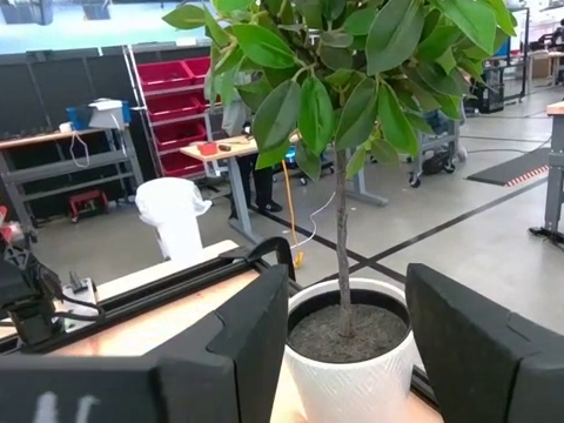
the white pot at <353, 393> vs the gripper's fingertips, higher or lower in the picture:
lower
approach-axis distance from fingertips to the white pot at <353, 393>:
13.6 centimeters
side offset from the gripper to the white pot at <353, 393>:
2.4 centimeters right
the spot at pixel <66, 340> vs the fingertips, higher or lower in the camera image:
lower
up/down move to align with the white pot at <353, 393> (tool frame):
18.4 centimeters down
